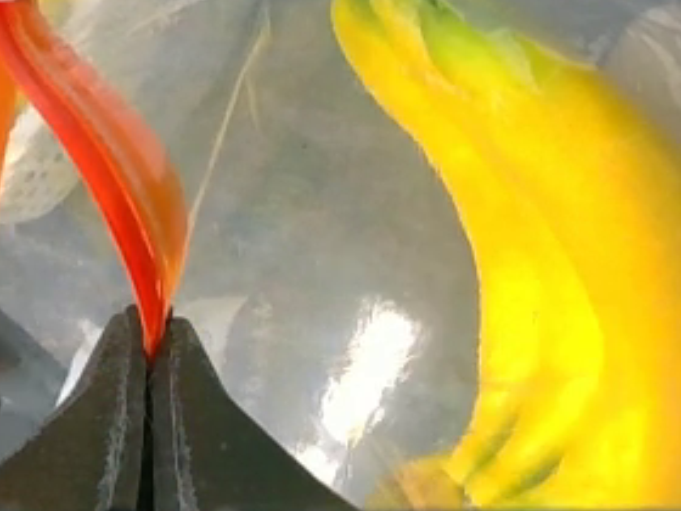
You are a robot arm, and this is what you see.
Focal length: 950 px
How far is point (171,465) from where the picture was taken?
3.5 inches.
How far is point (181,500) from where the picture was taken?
3.2 inches.
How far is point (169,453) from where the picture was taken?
3.6 inches.
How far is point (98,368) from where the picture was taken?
4.6 inches.
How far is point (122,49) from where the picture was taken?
15.5 inches.
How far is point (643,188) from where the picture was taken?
10.8 inches.
